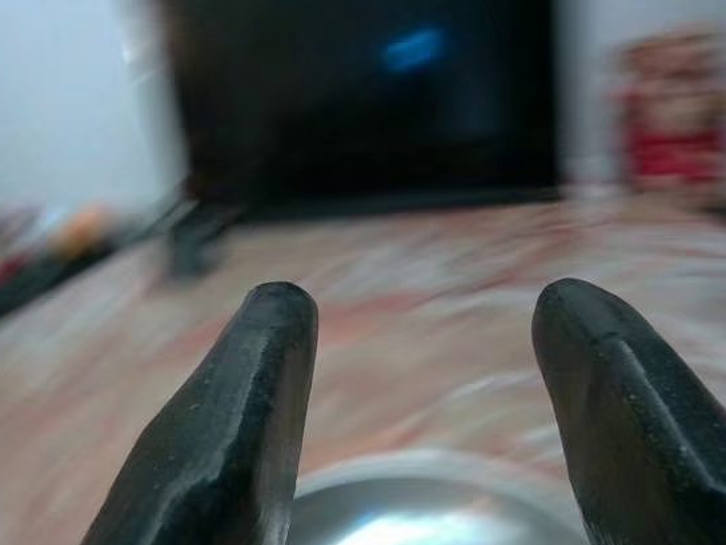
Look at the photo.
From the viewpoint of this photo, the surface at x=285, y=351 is 7.4 centimetres away.
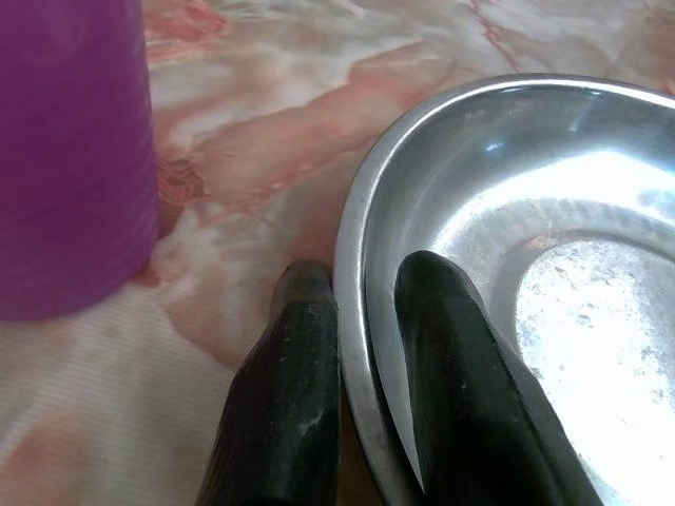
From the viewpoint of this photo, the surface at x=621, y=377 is 12.6 centimetres away.
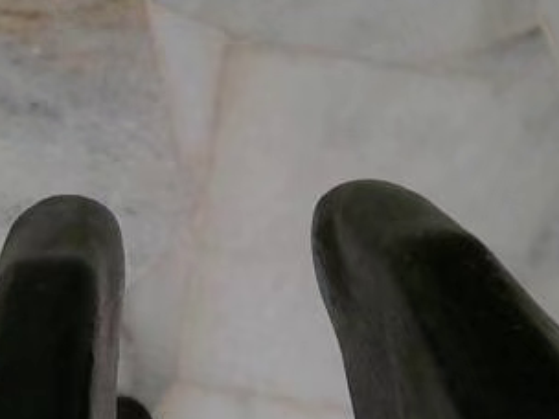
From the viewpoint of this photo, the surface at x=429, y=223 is 8.4 centimetres away.
